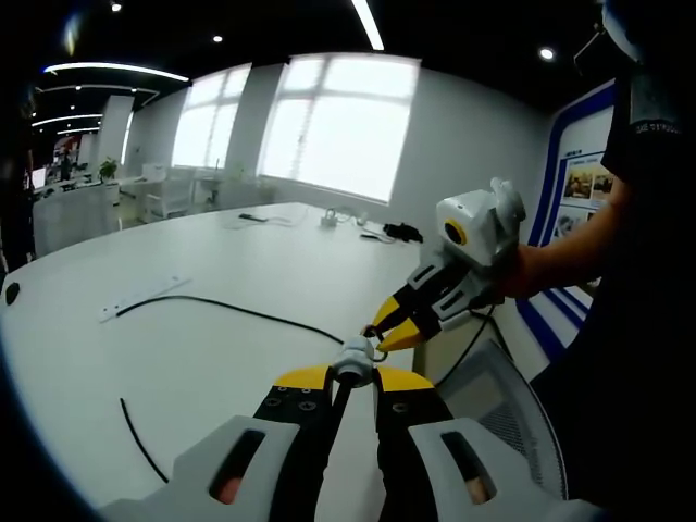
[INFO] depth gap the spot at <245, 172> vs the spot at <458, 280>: 2.59 metres.
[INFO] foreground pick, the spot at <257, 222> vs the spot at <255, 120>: The spot at <257, 222>.
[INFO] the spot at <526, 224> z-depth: 1.86 metres.
